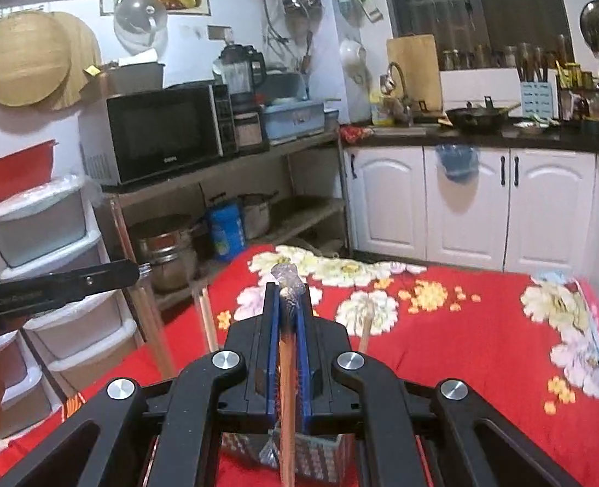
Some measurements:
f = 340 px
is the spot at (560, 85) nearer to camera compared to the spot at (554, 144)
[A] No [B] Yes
A
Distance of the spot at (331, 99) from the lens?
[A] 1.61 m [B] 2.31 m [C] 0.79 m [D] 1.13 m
A
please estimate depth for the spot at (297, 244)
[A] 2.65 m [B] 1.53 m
B
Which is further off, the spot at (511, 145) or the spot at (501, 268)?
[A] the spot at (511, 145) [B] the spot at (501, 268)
B
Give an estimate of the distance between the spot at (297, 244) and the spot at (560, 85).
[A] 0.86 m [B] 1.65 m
B
